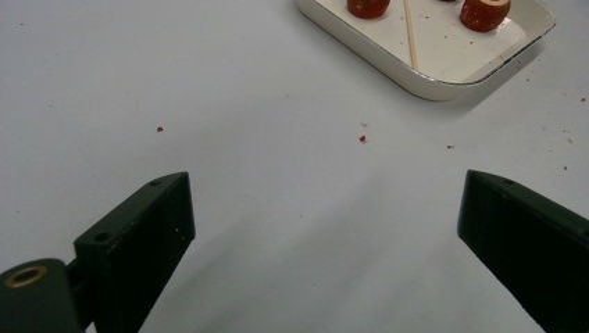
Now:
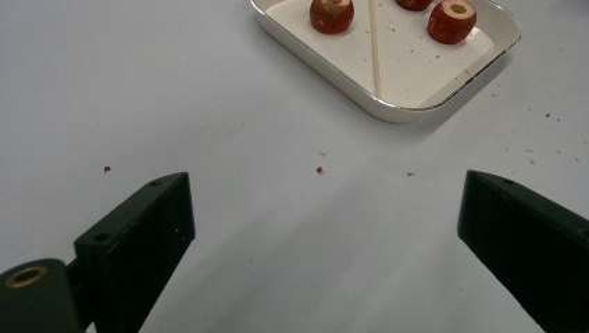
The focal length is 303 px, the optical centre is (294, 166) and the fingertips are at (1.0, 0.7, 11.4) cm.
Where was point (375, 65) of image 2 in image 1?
[411, 47]
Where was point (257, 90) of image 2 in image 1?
[298, 67]
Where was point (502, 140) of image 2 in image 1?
[539, 120]
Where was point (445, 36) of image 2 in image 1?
[478, 24]
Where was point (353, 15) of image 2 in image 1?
[389, 1]
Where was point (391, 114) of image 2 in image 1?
[430, 90]
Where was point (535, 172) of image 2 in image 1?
[573, 151]
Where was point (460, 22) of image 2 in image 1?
[494, 9]
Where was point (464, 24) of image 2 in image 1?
[498, 11]
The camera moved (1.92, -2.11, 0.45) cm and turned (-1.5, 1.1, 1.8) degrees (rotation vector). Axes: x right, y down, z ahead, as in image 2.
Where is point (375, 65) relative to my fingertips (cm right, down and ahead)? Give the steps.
Match in image 1: (411, 47)
Lens distortion: small
Corrected for the turn = (411, 47) rotated by (1.5, -1.1, -1.8) degrees = (402, 35)
Parallax in y = 35 - 65 = -30 px
Pixels from centre = 35 - 166 = -131 px
Depth = (focal length * move down - pixels from centre * move ahead) / parallax = (303 * (-2.11) - (-131) * 0.45) / (-30) = (-639.33 - (-58.95)) / (-30) = -580.38 / (-30) = 19.3 cm
Right of the camera = (x - centre x) * depth / focal length = (375 - 294) * 19.3 / 303 = 5.2 cm
Down from the camera = (y - centre y) * depth / focal length = (65 - 166) * 19.3 / 303 = -6.4 cm
Offset = (right, down, depth) - fingertips = (5.2, -6.4, 19.3) - (1.0, 0.7, 11.4) = (4.2, -7.1, 7.9) cm
Would closing now pinch that exact spot? no
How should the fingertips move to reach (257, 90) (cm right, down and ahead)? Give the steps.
Match in image 1: (298, 67)
Lens distortion: small
Corrected for the turn = (298, 67) rotated by (1.5, -1.1, -1.8) degrees = (289, 58)
Parallax in x = 289 - 257 = 32 px
Pixels from centre = 289 - 294 = -5 px
Depth = (focal length * move right - pixels from centre * move ahead) / parallax = (303 * 1.92 - (-5) * 0.45) / 32 = (581.76 - (-2.25)) / 32 = 584.01 / 32 = 18.3 cm
Right of the camera = (x - centre x) * depth / focal length = (257 - 294) * 18.3 / 303 = -2.2 cm
Down from the camera = (y - centre y) * depth / focal length = (90 - 166) * 18.3 / 303 = -4.6 cm
Offset = (right, down, depth) - fingertips = (-2.2, -4.6, 18.3) - (1.0, 0.7, 11.4) = (-3.2, -5.3, 6.9) cm
Would closing now pinch that exact spot? no
